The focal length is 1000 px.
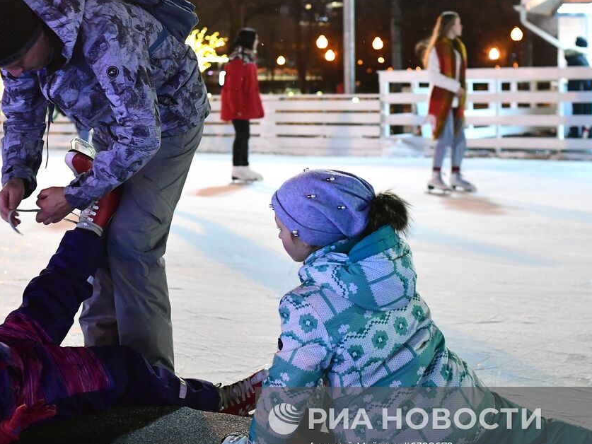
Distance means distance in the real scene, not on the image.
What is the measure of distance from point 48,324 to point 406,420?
1030 mm

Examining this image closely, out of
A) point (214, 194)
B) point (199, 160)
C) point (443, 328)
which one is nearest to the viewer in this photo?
point (443, 328)

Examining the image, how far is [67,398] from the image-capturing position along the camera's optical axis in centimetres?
256

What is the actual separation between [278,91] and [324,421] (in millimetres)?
35456

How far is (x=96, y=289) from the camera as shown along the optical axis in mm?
2990

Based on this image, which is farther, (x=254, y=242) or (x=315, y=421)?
(x=254, y=242)

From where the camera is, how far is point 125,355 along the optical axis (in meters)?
2.71

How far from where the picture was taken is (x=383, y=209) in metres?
2.13

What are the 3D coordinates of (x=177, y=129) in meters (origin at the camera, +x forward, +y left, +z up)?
(2.90, 0.34, 0.27)

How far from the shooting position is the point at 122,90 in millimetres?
2515

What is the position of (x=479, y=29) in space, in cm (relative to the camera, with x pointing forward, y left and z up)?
(3404, -622, 653)

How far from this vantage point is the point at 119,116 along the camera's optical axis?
8.36 ft

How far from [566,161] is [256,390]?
30.4 feet

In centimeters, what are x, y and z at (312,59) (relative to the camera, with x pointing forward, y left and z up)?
(4063, -69, 664)

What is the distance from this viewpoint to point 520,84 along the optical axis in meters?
23.1

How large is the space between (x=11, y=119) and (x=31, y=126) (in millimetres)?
63

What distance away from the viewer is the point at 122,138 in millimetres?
2570

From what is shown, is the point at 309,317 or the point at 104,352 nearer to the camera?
the point at 309,317

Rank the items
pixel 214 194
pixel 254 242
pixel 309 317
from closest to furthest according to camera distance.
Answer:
pixel 309 317, pixel 254 242, pixel 214 194

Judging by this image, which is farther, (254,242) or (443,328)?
(254,242)

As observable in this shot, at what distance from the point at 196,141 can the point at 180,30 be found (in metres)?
0.35

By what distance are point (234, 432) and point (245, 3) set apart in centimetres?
3044

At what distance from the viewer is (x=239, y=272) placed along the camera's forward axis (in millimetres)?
4948
